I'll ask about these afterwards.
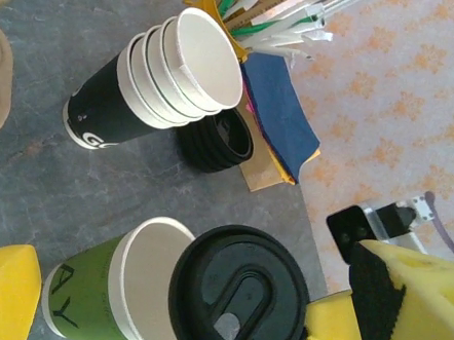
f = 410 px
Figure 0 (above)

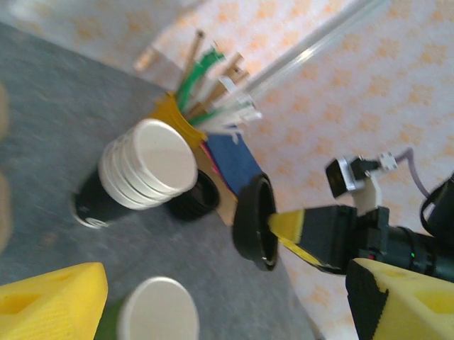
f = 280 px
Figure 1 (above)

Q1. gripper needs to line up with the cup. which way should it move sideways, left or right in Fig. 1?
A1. left

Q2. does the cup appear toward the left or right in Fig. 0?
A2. left

